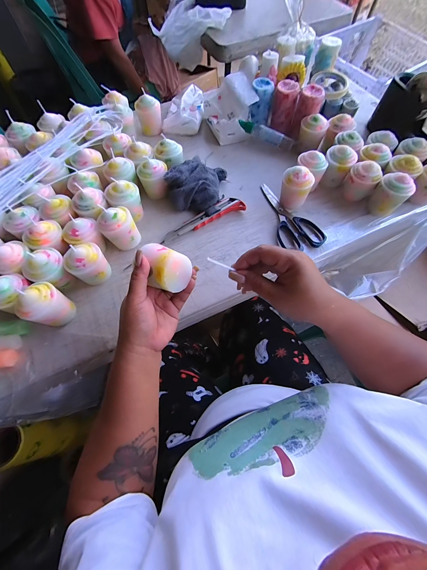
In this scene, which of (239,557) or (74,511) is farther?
(74,511)

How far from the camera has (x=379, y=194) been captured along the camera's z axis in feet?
1.488

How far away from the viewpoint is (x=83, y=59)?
1.044 metres

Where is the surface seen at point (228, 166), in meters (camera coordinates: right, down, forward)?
(0.036, -0.278, 0.561)

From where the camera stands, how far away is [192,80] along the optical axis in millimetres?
1729

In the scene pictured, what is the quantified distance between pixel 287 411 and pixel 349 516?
9.3 cm

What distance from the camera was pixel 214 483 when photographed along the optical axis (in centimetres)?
20.6

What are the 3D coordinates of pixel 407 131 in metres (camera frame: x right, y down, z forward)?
(0.427, -0.337, 0.528)

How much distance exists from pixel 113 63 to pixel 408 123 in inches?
45.50

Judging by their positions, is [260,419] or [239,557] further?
[260,419]

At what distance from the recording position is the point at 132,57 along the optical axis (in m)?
1.107

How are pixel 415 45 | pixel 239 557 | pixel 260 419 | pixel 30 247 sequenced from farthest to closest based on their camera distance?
1. pixel 415 45
2. pixel 30 247
3. pixel 260 419
4. pixel 239 557

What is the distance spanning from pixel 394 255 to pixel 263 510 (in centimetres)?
59.2

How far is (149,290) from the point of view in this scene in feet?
1.068

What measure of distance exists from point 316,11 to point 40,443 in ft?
5.620

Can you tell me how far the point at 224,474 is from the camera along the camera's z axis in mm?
211

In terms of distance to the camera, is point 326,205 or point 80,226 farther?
point 326,205

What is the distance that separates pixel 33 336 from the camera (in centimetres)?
37.2

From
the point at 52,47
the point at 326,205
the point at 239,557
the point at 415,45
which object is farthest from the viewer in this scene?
the point at 52,47

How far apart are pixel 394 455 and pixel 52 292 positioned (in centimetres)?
42.2

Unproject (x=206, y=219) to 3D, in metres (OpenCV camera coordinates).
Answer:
(-0.014, -0.126, 0.460)

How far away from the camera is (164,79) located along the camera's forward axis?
1229mm

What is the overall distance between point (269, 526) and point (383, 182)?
20.55 inches
